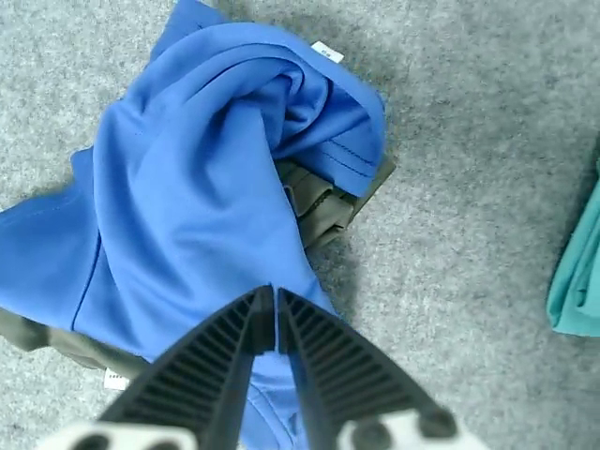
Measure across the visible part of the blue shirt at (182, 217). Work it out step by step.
Real span ≈ 15.1 cm
Opposite edges: (136, 353), (250, 23)
Span in pixels = √((250 − 136)² + (353 − 23)²) = 349 px
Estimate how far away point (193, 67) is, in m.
0.174
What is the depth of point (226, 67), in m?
0.172
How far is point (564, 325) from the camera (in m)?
0.233
